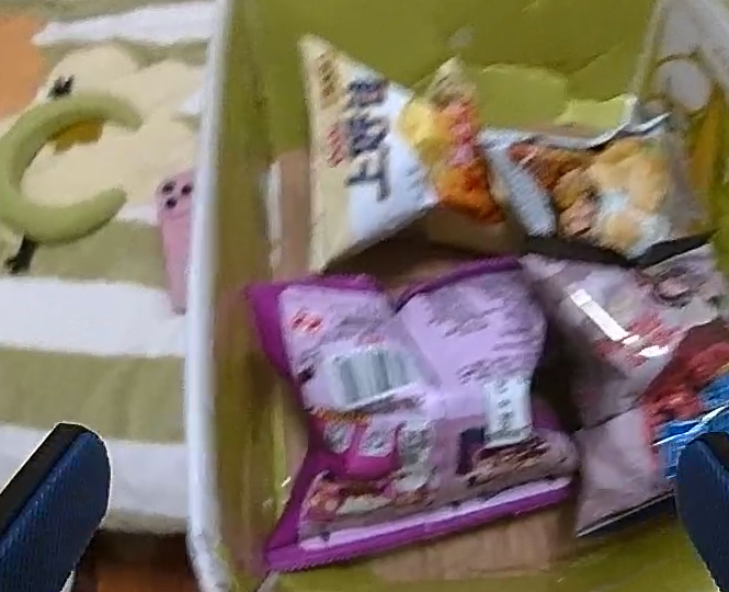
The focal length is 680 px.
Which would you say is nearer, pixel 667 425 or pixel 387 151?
pixel 667 425

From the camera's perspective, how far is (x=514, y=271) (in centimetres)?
29.0

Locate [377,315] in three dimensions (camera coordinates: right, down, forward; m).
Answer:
(0.005, 0.008, 0.272)

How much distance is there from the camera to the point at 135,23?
0.76 meters

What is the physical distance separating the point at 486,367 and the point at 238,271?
0.345ft

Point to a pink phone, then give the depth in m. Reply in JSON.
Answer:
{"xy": [174, 230], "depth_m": 0.622}

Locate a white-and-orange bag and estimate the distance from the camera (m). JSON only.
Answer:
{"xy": [375, 164], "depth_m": 0.306}

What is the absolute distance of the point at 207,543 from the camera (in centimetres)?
17.7

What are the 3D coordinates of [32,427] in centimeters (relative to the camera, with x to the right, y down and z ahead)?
(-30.5, 12.4, 55.9)

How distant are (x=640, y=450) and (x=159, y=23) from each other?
0.73 m

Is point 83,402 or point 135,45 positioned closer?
point 83,402

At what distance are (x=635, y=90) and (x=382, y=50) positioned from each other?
0.551 feet

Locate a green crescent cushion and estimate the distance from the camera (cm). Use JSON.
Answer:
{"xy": [9, 174], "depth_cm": 64.4}

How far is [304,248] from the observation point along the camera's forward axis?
366mm

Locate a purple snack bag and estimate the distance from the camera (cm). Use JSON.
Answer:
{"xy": [406, 380], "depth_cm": 24.2}

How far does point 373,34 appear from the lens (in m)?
0.36

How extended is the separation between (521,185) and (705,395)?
0.13m

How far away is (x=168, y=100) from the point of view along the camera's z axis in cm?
70.2

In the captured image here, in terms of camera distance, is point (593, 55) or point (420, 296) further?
point (593, 55)

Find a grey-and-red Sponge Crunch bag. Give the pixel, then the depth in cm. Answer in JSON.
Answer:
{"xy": [657, 361], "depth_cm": 24.8}

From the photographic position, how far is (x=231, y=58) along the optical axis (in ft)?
0.95

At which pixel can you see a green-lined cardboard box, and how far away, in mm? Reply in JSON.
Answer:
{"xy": [209, 275], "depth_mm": 223}

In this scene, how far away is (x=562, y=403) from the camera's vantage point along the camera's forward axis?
28.2 centimetres
